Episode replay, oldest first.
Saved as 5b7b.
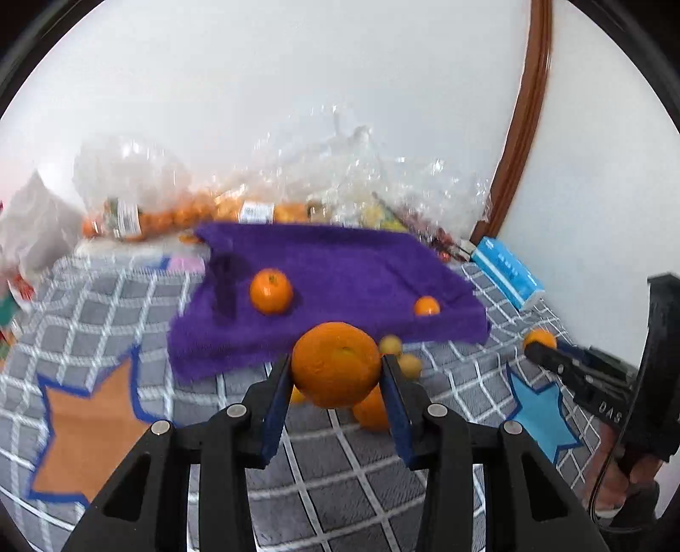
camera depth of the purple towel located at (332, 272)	348 millimeters
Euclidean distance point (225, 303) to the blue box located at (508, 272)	469 millimeters
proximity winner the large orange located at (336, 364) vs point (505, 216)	The large orange located at (336, 364)
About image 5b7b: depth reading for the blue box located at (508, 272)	413 millimeters
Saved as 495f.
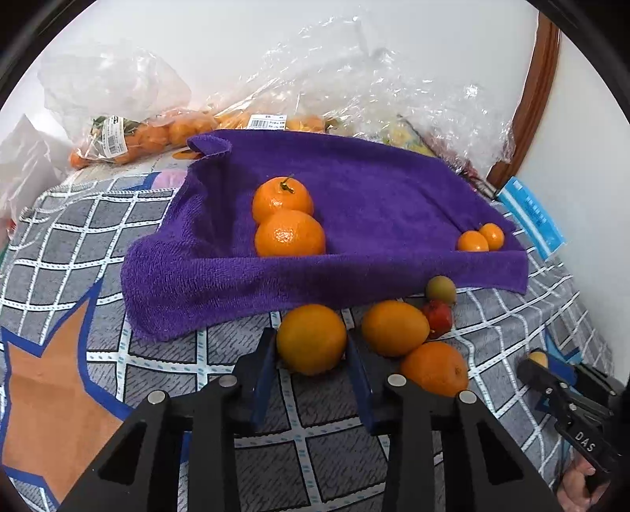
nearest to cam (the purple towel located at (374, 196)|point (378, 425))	Point (378, 425)
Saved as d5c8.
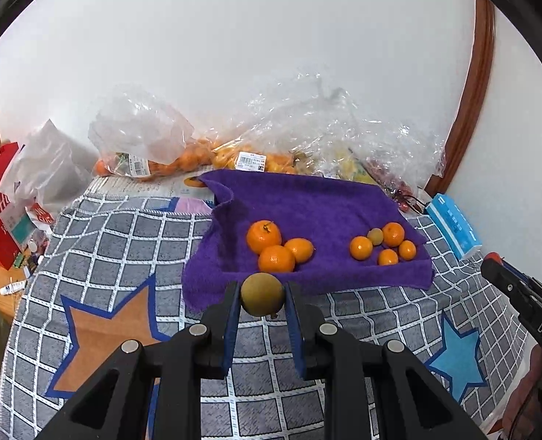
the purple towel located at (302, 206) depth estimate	379 millimeters
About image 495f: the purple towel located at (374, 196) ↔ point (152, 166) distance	260 millimeters
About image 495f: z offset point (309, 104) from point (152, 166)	75 millimeters
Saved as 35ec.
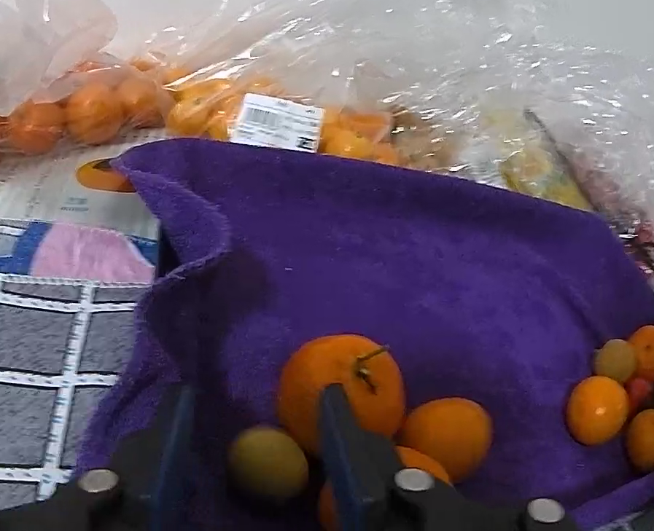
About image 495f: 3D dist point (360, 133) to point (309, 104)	88 millimeters
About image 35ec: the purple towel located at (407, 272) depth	242 millimeters
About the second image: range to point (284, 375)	112 millimeters
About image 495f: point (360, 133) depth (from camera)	299 millimeters
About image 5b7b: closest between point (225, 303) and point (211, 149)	Point (225, 303)
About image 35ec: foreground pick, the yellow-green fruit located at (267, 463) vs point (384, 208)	The yellow-green fruit located at (267, 463)
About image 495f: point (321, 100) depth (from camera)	295 millimeters
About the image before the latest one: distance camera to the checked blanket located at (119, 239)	246 millimeters
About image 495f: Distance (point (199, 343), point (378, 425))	96 millimeters
